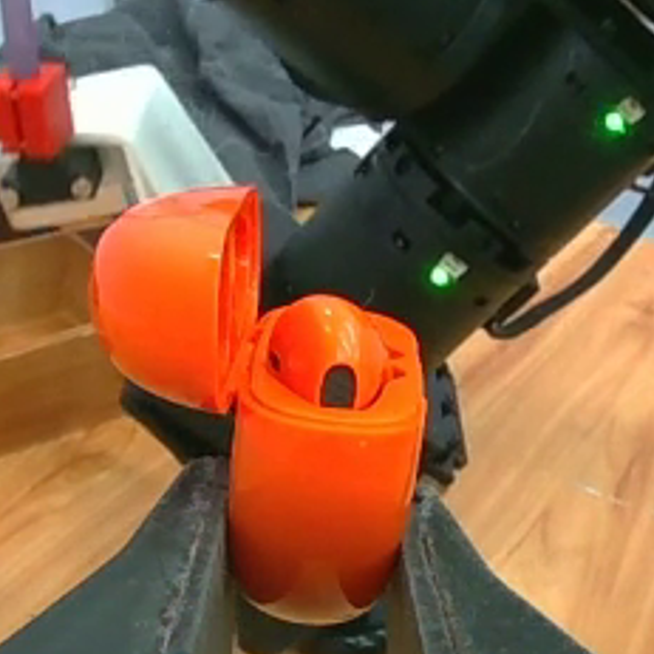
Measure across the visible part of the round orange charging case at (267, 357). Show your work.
True size ≈ 4.7 cm
Edge pixels: (176, 195), (390, 575)
Size in pixels = √((390 − 176)² + (575 − 195)²) = 436 px
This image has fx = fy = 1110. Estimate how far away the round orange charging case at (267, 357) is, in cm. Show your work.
Depth = focal length × true size / size in pixels = 1110 × 4.7 / 436 = 12.0 cm
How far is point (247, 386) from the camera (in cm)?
11.5
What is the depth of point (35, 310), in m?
0.546
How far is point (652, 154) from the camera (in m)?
0.271
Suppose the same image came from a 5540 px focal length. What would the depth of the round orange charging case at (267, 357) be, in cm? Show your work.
Depth = focal length × true size / size in pixels = 5540 × 4.7 / 436 = 59.7 cm
